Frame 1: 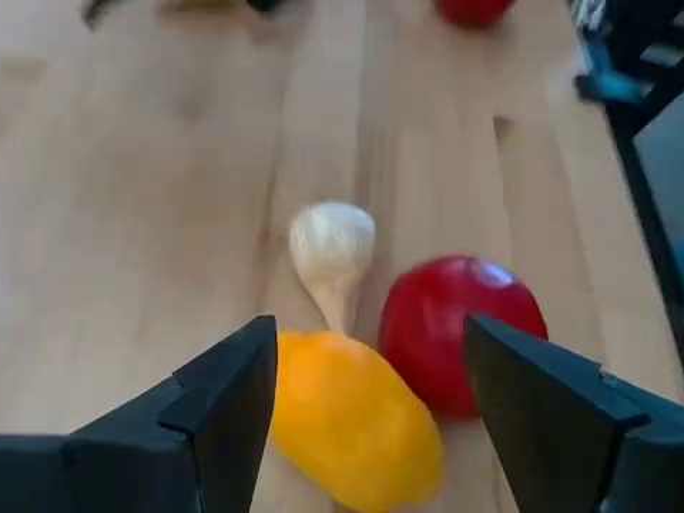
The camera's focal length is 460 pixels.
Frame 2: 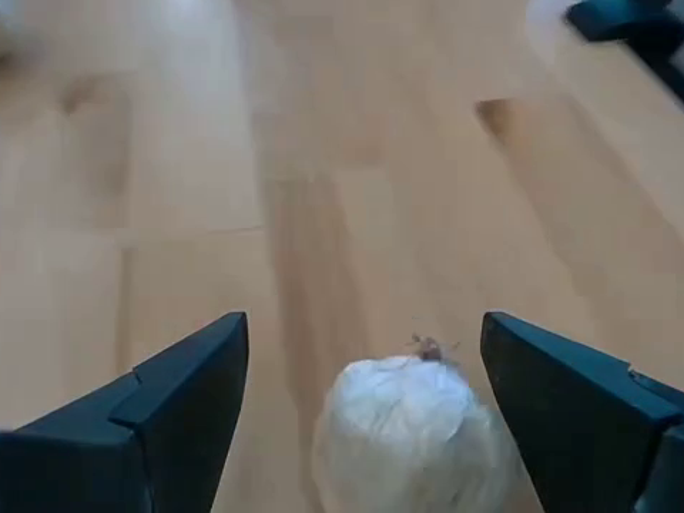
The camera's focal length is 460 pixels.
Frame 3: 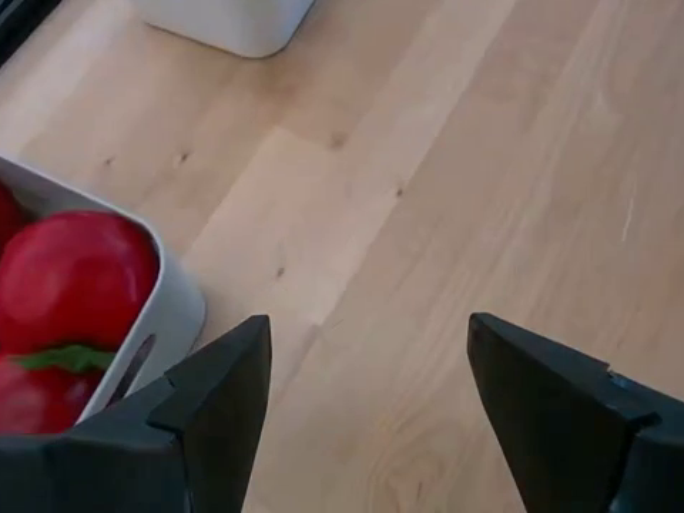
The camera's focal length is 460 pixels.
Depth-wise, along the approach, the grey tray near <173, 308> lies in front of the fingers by 9 cm.
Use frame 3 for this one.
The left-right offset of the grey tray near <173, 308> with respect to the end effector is 8 cm to the left.
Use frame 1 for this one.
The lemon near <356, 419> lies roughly 6 cm from the fingertips.
